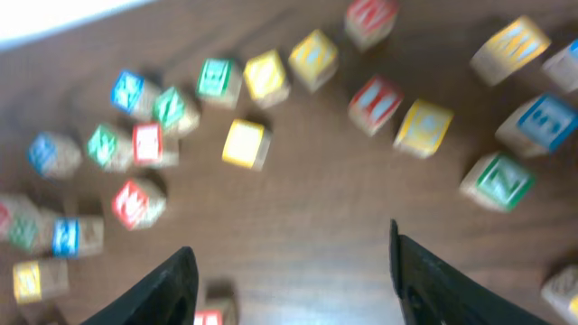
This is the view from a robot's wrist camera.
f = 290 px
Prompt: Rotate the picture 90 degrees clockwise. Does the green-edged block near (504, 181) end up below or above the red-edged block near (131, 199)?
A: above
B: below
Response: B

Prompt: In the camera view, does sliding the red-edged block near (131, 199) toward the green-edged block near (504, 181) mean moving it left or right?
A: left
B: right
Response: B

